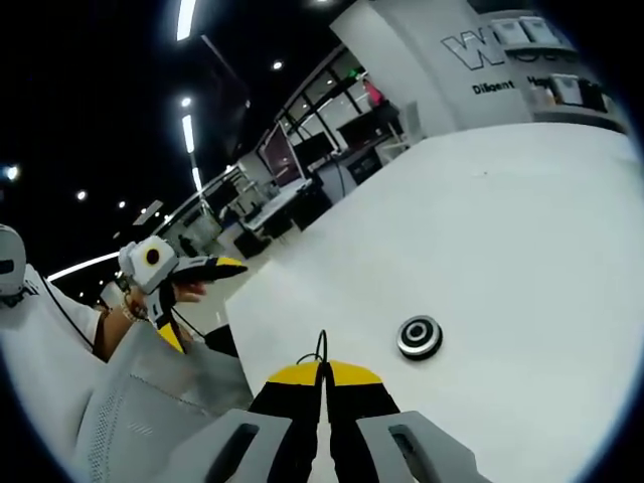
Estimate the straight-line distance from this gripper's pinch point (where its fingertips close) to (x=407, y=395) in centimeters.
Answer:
9.2

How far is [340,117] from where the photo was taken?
10.940ft

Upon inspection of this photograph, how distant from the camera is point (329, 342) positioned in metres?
0.247

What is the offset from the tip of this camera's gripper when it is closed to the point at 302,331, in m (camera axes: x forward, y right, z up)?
(0.166, -0.037, -0.049)

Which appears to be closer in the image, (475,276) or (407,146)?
(475,276)

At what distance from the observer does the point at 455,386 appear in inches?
4.94

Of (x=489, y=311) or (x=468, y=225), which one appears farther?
(x=468, y=225)

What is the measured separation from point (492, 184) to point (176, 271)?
0.575 meters

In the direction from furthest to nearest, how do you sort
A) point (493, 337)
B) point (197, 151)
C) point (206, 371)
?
point (197, 151) > point (206, 371) > point (493, 337)

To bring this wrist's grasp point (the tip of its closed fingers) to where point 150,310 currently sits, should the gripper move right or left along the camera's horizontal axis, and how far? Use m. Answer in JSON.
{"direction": "left", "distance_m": 0.243}

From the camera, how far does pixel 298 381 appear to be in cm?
7.6

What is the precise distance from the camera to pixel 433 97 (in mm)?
1381

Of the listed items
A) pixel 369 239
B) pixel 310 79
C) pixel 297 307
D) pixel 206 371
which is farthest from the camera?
pixel 310 79

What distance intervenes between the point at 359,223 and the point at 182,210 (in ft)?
17.761

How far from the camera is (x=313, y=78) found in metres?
2.997

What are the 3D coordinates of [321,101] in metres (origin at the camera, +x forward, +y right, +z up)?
(3.338, -0.068, 2.974)

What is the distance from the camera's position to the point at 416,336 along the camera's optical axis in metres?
0.169

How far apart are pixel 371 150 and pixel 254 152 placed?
3997 mm

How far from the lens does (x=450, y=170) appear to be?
45.2 cm

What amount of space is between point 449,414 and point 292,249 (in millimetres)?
539

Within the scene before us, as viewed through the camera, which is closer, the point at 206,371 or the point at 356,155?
the point at 206,371

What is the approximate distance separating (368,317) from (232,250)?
3847 millimetres

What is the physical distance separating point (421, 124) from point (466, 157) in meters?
1.623

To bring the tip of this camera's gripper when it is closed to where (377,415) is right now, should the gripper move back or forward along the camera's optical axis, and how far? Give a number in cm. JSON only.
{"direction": "back", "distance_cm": 7.0}

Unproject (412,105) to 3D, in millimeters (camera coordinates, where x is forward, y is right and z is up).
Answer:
(1536, 830, 1429)

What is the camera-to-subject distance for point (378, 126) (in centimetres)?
218.5

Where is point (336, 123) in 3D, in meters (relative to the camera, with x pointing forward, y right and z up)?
(3.496, 0.220, 2.506)
